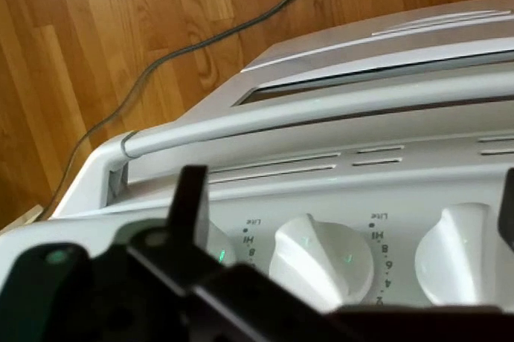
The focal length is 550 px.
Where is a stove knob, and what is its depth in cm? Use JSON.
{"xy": [323, 262], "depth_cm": 24.6}
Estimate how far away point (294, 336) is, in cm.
8.0
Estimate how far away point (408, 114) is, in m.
0.430
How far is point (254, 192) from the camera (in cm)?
35.0
